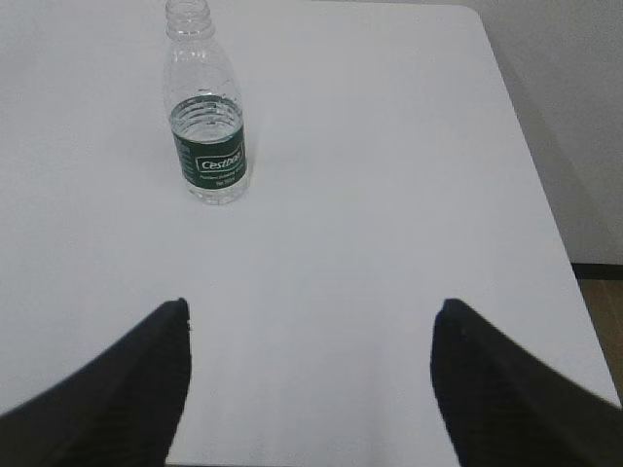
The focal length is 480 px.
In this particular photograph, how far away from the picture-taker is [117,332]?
356 mm

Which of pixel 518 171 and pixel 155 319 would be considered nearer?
pixel 155 319

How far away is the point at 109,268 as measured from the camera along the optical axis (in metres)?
0.39

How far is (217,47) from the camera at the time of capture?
0.35 meters

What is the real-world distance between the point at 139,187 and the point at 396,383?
0.28 m

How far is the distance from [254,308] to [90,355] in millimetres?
120

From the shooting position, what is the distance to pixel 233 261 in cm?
39.9

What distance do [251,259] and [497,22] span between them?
1.759 feet

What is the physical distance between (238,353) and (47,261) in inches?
7.09

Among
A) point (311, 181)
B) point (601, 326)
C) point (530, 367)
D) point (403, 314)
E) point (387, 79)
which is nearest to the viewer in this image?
point (530, 367)

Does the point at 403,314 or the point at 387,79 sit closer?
the point at 403,314

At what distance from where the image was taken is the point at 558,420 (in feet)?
0.23

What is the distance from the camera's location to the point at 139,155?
472 millimetres

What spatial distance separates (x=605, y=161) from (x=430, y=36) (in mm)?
478

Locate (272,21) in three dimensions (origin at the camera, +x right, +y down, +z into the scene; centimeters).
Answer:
(-5.5, -25.6, 63.2)

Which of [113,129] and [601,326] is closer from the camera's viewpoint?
[113,129]

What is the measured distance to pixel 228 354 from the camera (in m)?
0.35

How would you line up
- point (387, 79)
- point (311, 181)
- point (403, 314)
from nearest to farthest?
point (403, 314)
point (311, 181)
point (387, 79)

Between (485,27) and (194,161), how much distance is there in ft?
1.70

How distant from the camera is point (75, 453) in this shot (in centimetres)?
6.6

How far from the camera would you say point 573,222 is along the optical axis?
3.339 ft

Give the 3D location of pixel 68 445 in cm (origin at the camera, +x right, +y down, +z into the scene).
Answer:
(-3.3, 3.1, 6.5)

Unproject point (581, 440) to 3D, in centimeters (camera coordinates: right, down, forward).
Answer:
(3.7, 3.1, 6.7)
